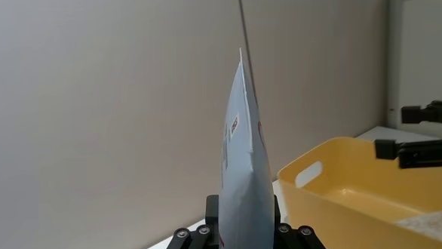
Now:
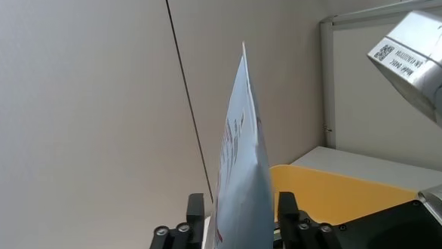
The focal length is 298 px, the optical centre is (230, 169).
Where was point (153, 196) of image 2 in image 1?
[213, 162]
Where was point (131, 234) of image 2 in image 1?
[192, 196]
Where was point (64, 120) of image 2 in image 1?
[141, 84]
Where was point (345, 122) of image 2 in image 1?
[410, 100]
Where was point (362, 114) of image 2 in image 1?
[430, 91]
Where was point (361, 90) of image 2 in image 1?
[431, 65]
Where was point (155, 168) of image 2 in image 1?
[217, 136]
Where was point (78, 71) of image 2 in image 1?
[154, 39]
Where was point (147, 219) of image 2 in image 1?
[207, 184]
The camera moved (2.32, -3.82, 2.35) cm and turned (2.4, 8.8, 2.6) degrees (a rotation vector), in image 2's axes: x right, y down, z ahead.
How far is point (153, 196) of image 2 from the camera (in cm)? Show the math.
Match in image 1: (213, 162)
Lens distortion: small
With the camera's turn undone = (213, 162) rotated by (-2.4, -8.8, -2.6) degrees = (166, 176)
Parallax in y = 176 - 196 = -20 px
Pixels from centre = 176 - 169 = 7 px
Depth = (focal length * move down - pixels from centre * move ahead) / parallax = (298 * (-3.82) - 7 * 2.35) / (-20) = (-1138.36 - 16.45) / (-20) = -1154.81 / (-20) = 57.7 cm
